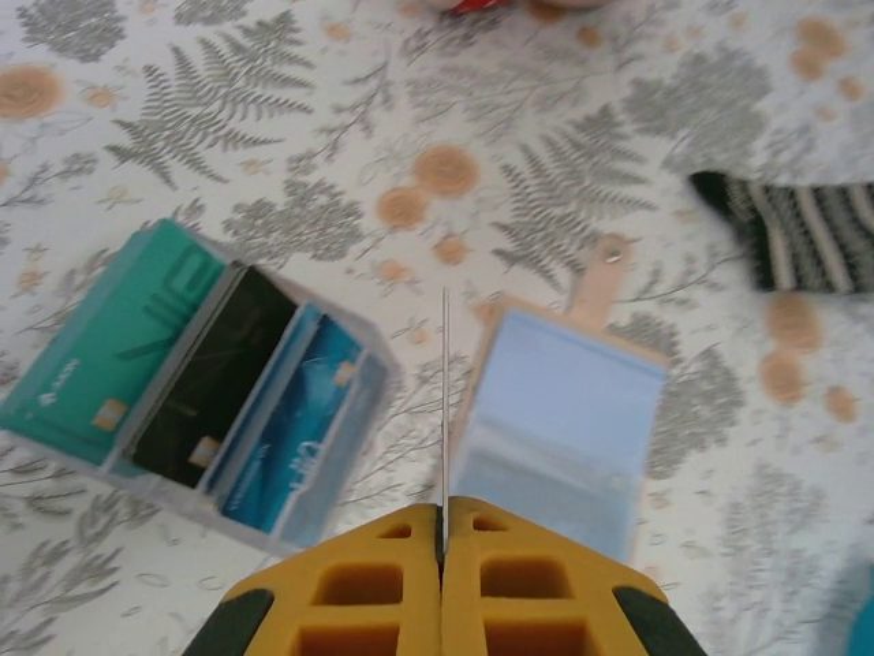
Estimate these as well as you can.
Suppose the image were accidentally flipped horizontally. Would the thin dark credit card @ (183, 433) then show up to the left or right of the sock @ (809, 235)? Right
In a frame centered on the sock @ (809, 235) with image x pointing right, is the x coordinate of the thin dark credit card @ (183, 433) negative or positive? Negative
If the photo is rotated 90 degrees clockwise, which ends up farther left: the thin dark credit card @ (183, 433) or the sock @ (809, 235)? The thin dark credit card
